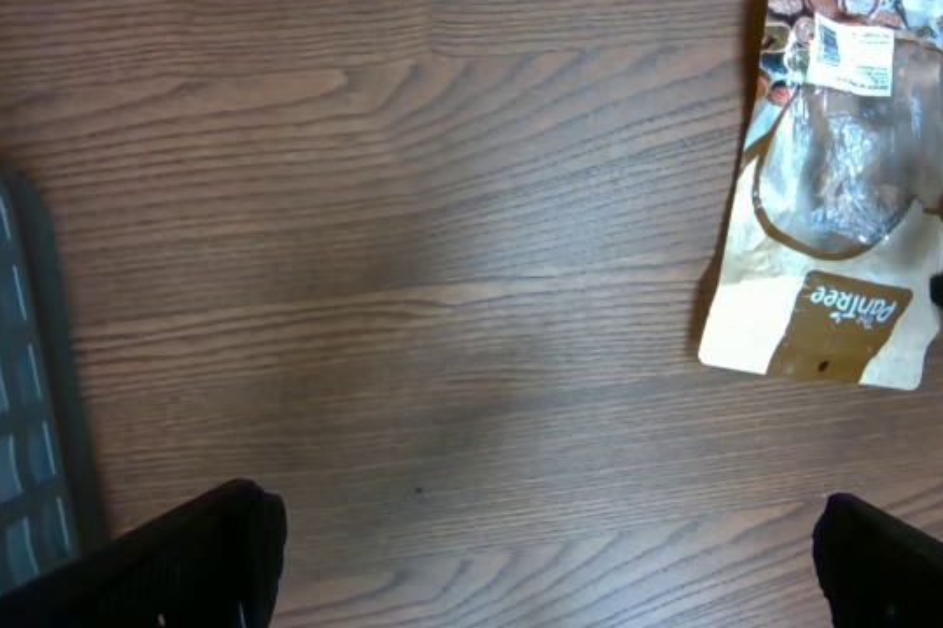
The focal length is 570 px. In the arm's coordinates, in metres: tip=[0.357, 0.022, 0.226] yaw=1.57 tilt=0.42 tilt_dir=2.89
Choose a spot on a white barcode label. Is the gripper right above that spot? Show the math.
White barcode label: pixel (852, 49)
Going straight down, the gripper lands at: (499, 352)
Error right in the image ≈ 0.204 m
Error up in the image ≈ 0.178 m
Image right, in the arm's axes = (cos(yaw), sin(yaw)) = (cos(1.57), sin(1.57)) = (0.001, 1.000)
Image up, in the arm's axes = (-sin(yaw), cos(yaw)) = (-1.000, 0.001)
Move = error right × image right + error up × image up = 0.204 × (0.001, 1.000) + 0.178 × (-1.000, 0.001) = (-0.178, 0.204) m
Goal = tip + move = (0.357, 0.022) + (-0.178, 0.204) = (0.179, 0.226) m
Distance to move = √((-0.178)² + 0.204²) = 0.271 m
Lined up (within 0.02 m)? 0.271 ≥ 0.02, so no
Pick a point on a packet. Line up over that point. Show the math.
Packet: pixel (884, 67)
Going straight down, the gripper lands at: (499, 352)
Error right in the image ≈ 0.221 m
Error up in the image ≈ 0.167 m
Image right, in the arm's axes = (cos(yaw), sin(yaw)) = (cos(1.57), sin(1.57)) = (0.001, 1.000)
Image up, in the arm's axes = (-sin(yaw), cos(yaw)) = (-1.000, 0.001)
Move = error right × image right + error up × image up = 0.221 × (0.001, 1.000) + 0.167 × (-1.000, 0.001) = (-0.167, 0.221) m
Goal = tip + move = (0.357, 0.022) + (-0.167, 0.221) = (0.190, 0.243) m
Distance to move = √((-0.167)² + 0.221²) = 0.277 m
Lined up before moving (within 0.02 m)? 0.277 ≥ 0.02, so no
